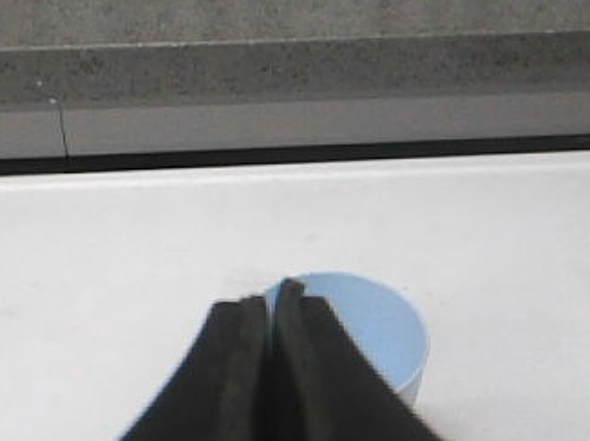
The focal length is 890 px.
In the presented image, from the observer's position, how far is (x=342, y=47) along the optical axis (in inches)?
21.94

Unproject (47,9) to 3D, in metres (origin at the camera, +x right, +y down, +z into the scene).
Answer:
(-0.168, -0.143, 0.589)

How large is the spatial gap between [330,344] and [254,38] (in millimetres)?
468

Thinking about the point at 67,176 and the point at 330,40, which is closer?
the point at 330,40

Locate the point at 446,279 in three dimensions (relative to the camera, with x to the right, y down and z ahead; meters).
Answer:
(0.086, 0.033, 0.512)

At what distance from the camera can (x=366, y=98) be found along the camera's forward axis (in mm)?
589

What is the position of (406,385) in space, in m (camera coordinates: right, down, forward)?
(0.041, 0.061, 0.334)

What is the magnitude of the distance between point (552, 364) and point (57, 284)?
27.1 cm

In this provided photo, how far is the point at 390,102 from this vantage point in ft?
1.94

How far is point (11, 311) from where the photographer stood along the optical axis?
488 mm

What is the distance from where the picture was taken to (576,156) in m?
0.62

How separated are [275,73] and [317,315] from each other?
0.46 meters

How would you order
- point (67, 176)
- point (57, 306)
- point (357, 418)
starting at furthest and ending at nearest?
point (67, 176), point (57, 306), point (357, 418)

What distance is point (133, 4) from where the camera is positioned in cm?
59.8

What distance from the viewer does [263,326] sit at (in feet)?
0.39

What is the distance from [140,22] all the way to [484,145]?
0.827 ft

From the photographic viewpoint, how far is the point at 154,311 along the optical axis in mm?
488

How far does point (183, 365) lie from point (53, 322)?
397 millimetres

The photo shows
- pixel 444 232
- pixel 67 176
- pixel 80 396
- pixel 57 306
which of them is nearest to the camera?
pixel 80 396

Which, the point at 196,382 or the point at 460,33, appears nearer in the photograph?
the point at 196,382

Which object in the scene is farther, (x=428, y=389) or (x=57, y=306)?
(x=57, y=306)

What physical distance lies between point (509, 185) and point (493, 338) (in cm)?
14.9

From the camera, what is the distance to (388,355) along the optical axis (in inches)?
15.24
